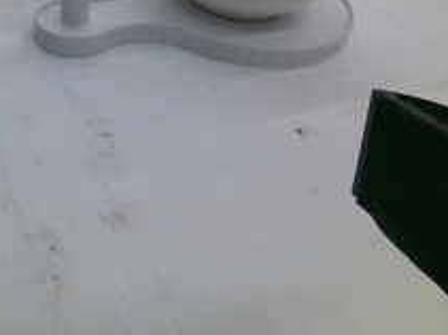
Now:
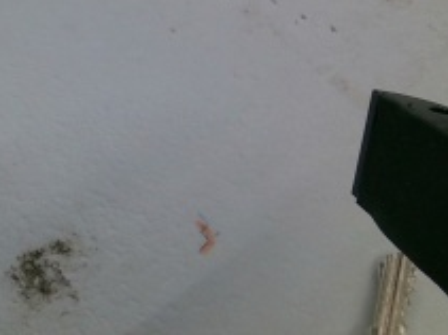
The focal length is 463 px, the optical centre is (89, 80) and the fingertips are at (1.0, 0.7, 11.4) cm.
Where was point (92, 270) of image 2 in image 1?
out of view
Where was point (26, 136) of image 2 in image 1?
[181, 255]
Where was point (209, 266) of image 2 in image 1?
out of view
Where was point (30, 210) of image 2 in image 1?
[182, 323]
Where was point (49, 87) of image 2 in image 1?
[203, 217]
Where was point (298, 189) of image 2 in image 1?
out of view
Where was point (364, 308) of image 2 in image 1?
out of view
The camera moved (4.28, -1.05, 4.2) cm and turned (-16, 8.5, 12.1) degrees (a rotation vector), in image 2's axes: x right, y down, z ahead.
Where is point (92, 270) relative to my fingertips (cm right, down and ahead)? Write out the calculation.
Match in image 1: out of view, so can't triangulate
Depth ≈ 15.0 cm
Right of the camera = (x − centre x) × depth ÷ focal length = (92 − 89) × 15.0 ÷ 463 = 0.1 cm
Down from the camera = (y − centre y) × depth ÷ focal length = (270 − 80) × 15.0 ÷ 463 = 6.2 cm
From the fingertips = (right, down, depth) − fingertips = (0.1, 6.2, 15.0) − (1.0, 0.7, 11.4) = (-0.9, 5.5, 3.6) cm
Would the fingertips close on that exact spot? no
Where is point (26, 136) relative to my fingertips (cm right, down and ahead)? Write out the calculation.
Match in image 1: (181, 255)
Lens distortion: small
With the camera's turn undone = (181, 255) rotated by (16, -8.5, -12.1) degrees = (127, 103)
Shift in x = 127 − 26 = 101 px
Pixels from centre = 127 − 89 = 38 px
Depth = (focal length × move right − pixels from centre × move ahead) ÷ shift = (463 × 4.28 − 38 × 4.2) ÷ 101 = (1981.64 − 159.6) ÷ 101 = 1822.04 ÷ 101 = 18.0 cm
Right of the camera = (x − centre x) × depth ÷ focal length = (26 − 89) × 18.0 ÷ 463 = -2.4 cm
Down from the camera = (y − centre y) × depth ÷ focal length = (136 − 80) × 18.0 ÷ 463 = 2.2 cm
From the fingertips = (right, down, depth) − fingertips = (-2.4, 2.2, 18.0) − (1.0, 0.7, 11.4) = (-3.4, 1.5, 6.6) cm
Would the fingertips close on that exact spot? no
